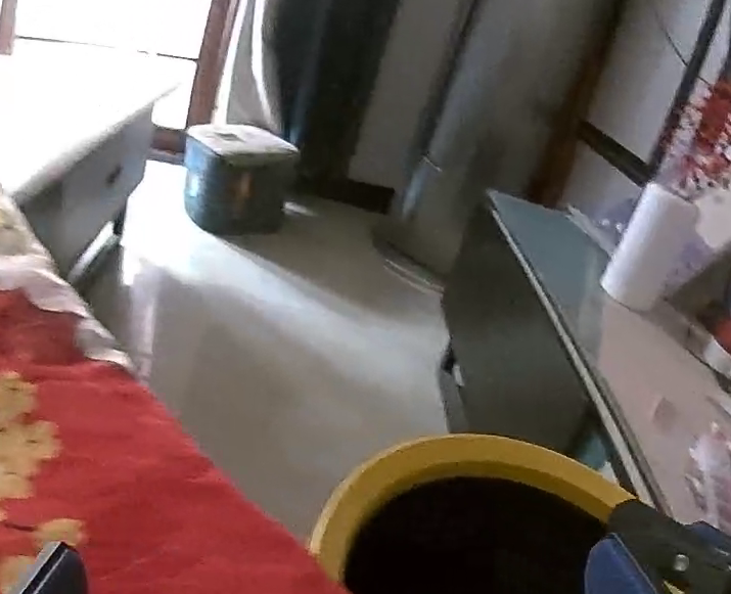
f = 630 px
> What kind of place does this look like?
It looks like a room indoors with furniture and a smooth, pale floor.
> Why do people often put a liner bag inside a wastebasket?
It keeps the basket clean and makes the rubbish easy to carry out.
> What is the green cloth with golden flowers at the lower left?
The cloth there is red, not green.
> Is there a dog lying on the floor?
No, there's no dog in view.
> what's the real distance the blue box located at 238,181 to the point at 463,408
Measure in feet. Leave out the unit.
2.9
